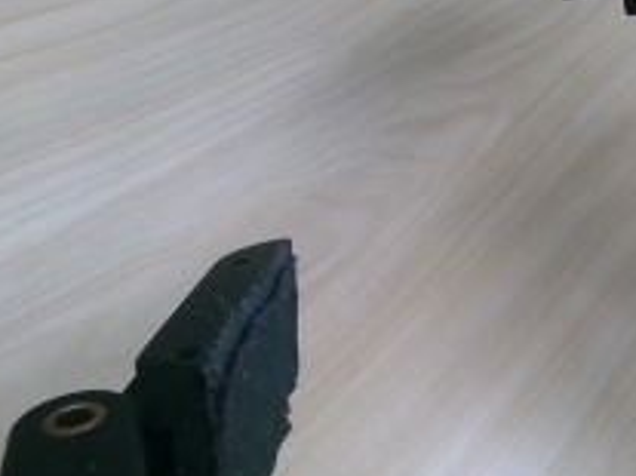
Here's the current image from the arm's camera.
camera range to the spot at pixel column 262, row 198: 10.4 in
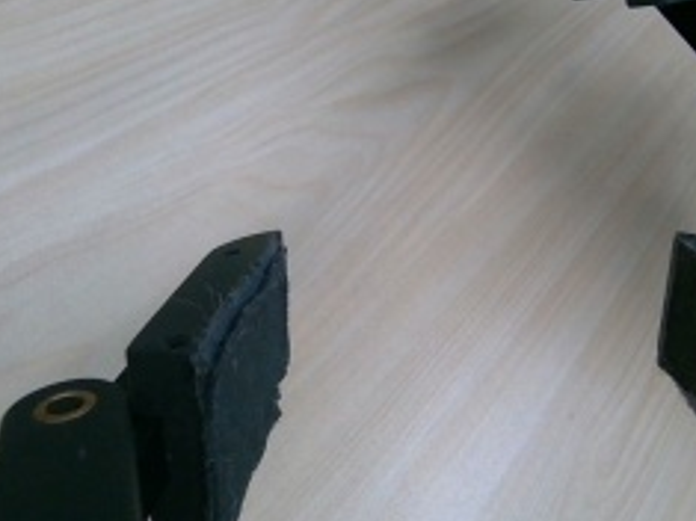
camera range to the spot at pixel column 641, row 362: 11.3 in
